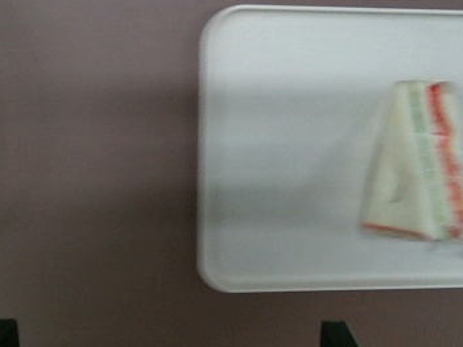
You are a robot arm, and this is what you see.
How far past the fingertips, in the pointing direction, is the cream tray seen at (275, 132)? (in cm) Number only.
30.2
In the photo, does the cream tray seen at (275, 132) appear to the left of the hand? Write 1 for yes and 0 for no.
0
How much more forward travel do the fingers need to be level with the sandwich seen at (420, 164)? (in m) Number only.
0.282
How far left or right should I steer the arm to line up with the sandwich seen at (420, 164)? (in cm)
right by 19.4
